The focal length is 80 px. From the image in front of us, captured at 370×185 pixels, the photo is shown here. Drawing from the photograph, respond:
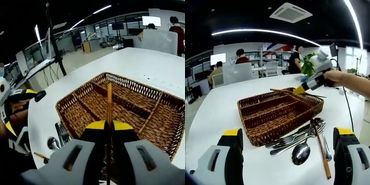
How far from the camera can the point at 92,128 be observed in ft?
0.288

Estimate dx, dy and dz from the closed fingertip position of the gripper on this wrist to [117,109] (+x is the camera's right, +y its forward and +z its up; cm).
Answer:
(4.1, 11.2, -0.7)

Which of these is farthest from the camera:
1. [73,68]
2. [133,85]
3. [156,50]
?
[73,68]

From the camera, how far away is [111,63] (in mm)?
541

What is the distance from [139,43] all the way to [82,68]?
3524 millimetres

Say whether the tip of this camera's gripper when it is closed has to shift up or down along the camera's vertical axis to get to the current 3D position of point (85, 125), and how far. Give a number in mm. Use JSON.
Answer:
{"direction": "down", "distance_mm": 53}

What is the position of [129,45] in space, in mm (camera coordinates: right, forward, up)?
(1626, 3028, 2193)

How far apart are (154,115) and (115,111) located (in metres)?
0.118

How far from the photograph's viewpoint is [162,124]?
0.144 m

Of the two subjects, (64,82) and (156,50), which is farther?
(156,50)

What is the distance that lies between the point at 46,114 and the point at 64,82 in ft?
0.813

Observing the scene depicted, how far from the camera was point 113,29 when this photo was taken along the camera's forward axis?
8.492ft

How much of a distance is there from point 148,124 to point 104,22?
6284 millimetres

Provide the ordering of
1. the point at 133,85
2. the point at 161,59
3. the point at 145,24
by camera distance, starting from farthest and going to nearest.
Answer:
the point at 145,24 > the point at 161,59 > the point at 133,85

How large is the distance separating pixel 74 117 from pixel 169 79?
434 mm

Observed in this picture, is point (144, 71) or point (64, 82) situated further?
point (64, 82)

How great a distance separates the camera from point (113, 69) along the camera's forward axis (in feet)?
1.518

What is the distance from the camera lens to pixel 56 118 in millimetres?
294

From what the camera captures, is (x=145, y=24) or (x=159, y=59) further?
(x=145, y=24)

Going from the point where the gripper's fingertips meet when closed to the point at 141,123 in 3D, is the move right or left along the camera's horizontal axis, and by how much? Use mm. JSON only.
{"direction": "right", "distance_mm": 89}

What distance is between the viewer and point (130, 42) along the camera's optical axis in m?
2.894

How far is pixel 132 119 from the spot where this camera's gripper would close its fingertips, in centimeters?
10.3

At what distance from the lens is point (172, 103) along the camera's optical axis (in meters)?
0.154

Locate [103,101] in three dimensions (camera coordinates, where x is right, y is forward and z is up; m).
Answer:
(0.039, 0.282, -0.032)

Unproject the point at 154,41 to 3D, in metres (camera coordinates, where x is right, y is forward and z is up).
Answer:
(0.654, 0.568, 0.564)

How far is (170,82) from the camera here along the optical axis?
23.8 centimetres
